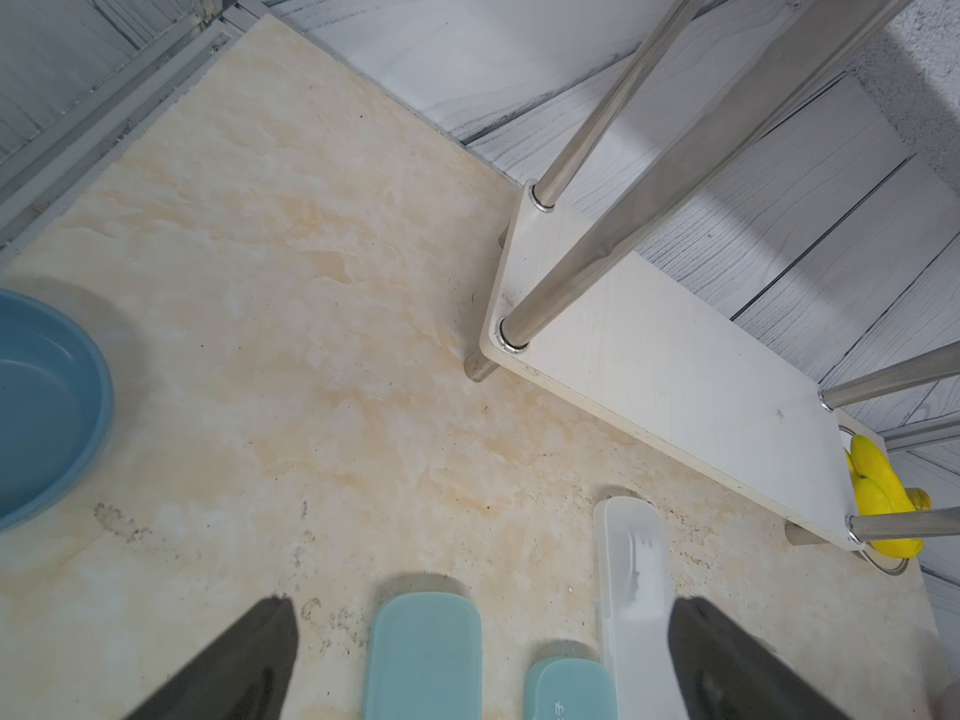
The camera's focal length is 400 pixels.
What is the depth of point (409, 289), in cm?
36.1
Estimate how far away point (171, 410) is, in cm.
24.9
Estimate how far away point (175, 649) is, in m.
0.21
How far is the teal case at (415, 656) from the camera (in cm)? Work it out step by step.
True size ≈ 7.5 cm
Opposite edges: (368, 656), (481, 656)
Size in the image = 481 - 368 = 113 px
Distance = focal length * true size / size in the image = 400 * 7.5 / 113 = 26.5 cm
